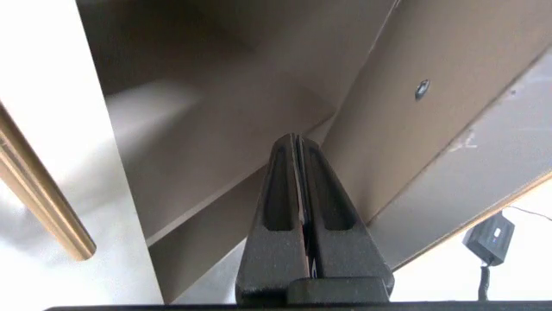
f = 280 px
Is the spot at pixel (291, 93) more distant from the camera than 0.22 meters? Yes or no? Yes
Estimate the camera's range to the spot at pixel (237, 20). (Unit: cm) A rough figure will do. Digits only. 58
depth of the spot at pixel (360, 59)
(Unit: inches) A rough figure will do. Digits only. 17
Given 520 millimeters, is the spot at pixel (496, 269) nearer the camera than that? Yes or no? No
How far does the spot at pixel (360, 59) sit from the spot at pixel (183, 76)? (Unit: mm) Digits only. 294
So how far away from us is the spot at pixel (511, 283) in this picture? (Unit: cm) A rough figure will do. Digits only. 84
